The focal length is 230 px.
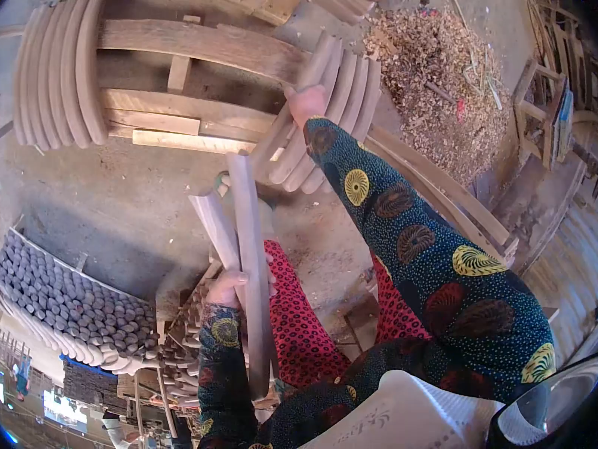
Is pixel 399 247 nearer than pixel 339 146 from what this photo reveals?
Yes

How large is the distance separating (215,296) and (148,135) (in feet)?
1.41

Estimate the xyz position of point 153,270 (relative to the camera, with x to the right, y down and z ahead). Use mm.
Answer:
(-689, 228, 921)

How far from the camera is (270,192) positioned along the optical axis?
81.3 cm

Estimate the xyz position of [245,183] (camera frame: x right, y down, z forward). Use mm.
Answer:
(-73, -56, 305)

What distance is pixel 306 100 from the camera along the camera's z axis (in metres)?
0.41

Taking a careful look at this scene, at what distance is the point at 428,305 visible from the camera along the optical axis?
0.17 meters

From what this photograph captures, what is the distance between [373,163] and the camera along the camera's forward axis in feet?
0.92

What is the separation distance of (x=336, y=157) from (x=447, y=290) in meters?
0.23

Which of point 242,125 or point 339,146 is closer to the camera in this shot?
point 339,146

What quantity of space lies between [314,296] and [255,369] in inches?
44.51

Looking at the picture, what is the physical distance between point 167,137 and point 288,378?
645 mm

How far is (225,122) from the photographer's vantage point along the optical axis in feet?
1.68

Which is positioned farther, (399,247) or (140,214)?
(140,214)

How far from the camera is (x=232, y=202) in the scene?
1.008 ft

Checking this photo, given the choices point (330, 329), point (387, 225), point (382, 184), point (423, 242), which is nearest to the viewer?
point (423, 242)

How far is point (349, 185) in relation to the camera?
30.0 cm

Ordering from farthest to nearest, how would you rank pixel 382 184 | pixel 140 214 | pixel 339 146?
1. pixel 140 214
2. pixel 339 146
3. pixel 382 184

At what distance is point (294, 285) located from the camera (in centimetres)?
63.5

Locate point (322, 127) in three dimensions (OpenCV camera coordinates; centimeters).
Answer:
(4.1, -15.8, 35.4)

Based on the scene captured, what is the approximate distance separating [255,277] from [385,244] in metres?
0.19

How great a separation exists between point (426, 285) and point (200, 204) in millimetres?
270

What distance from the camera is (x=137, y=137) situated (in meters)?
0.45
